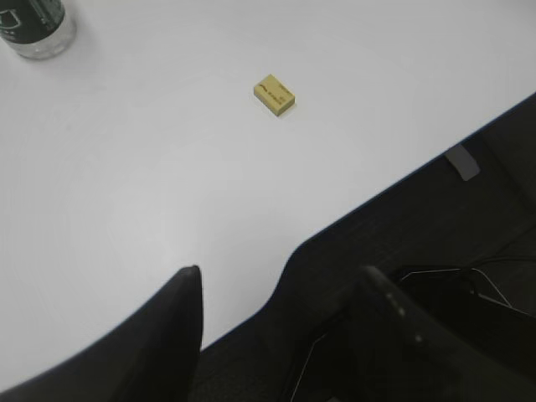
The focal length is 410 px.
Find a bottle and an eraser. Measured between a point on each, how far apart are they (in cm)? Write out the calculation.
Bottle: at (38, 28), depth: about 33.4 cm
Eraser: at (270, 91), depth: about 35.2 cm
Difference across the image: about 19.3 cm
Depth difference = 35.2 - 33.4 = 1.8 cm
Distance = sqrt(difference across the image^2 + depth difference^2) = sqrt(19.3^2 + 1.8^2) = 19.4 cm
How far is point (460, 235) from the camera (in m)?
1.035
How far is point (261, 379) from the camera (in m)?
0.909
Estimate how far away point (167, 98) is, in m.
0.357
